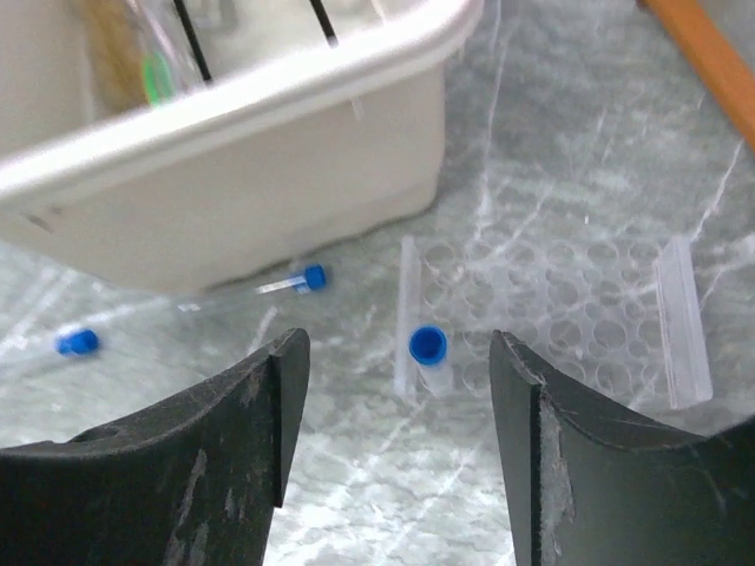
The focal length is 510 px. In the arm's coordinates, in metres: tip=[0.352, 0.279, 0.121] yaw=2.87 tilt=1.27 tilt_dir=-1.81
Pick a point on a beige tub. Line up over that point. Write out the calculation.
Beige tub: at (203, 112)
Where the gripper would land: (435, 406)
Error right in the picture: about -0.054 m
Error up in the picture: about 0.063 m
Picture right, in the arm's axes = (cos(yaw), sin(yaw)) = (cos(2.87), sin(2.87)) = (-0.963, 0.268)
Picture up, in the arm's axes = (-sin(yaw), cos(yaw)) = (-0.268, -0.963)
Move = error right * picture right + error up * picture up = -0.054 * (-0.963, 0.268) + 0.063 * (-0.268, -0.963) = (0.035, -0.075) m
Target = tip + move = (0.352, 0.279) + (0.035, -0.075) = (0.387, 0.204) m
Distance to move = sqrt(0.035^2 + (-0.075)^2) = 0.083 m
Lined up already (within 0.02 m)? 0.083 >= 0.02, so no
